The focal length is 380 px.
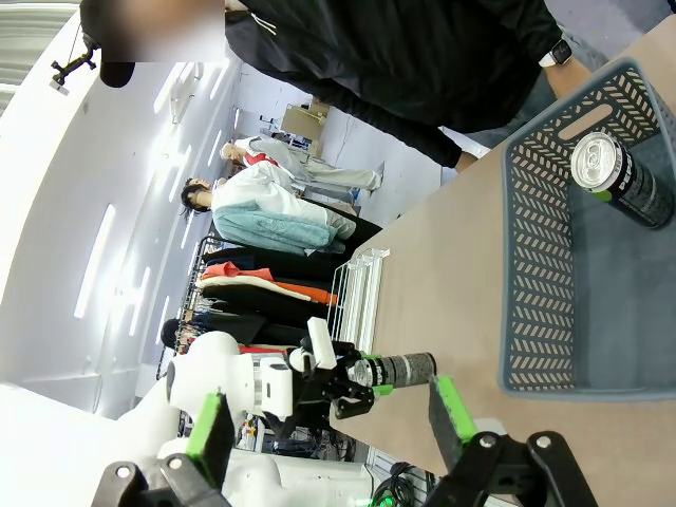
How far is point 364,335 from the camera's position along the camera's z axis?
106.9 cm

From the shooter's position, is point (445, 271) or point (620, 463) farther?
point (445, 271)

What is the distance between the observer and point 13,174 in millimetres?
1659

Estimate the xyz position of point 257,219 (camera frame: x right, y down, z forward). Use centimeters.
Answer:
(-43.2, -22.2, 198.9)

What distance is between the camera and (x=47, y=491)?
983mm

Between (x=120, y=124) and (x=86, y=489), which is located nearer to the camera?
(x=86, y=489)

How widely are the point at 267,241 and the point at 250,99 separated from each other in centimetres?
424.9

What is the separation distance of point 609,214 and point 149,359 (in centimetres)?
522.6

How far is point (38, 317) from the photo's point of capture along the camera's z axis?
2.23 meters

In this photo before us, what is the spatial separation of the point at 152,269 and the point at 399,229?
4122 mm

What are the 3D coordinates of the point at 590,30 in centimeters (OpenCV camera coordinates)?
(105.3, -96.5, 113.3)

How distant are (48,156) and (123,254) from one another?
1.69 metres

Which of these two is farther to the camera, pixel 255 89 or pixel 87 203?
pixel 255 89

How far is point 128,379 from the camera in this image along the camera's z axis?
13.106 ft

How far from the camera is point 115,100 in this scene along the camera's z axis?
2676mm

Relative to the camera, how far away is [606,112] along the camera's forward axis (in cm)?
33.1

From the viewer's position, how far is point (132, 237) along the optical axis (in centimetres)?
364.0
